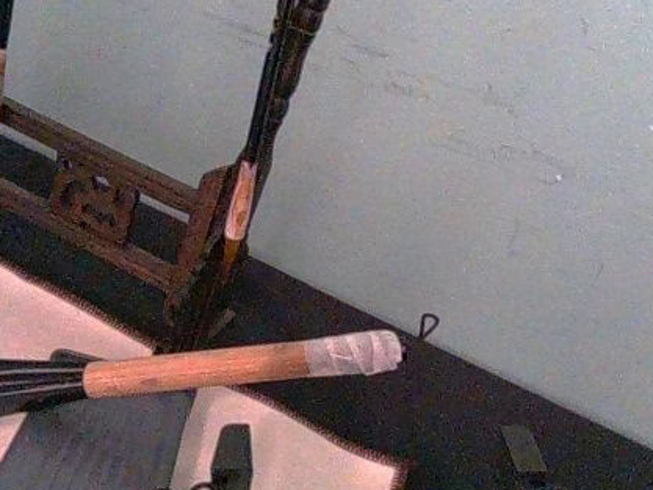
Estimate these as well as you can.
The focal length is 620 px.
Measured in 3D, the distance from the brush near (202, 368) to point (428, 389) is 231 millimetres.
Measured in 3D, the distance from point (137, 401) to point (201, 57) is 287 millimetres.
Measured in 3D, the distance from point (331, 68) to point (580, 235) is 207 millimetres.
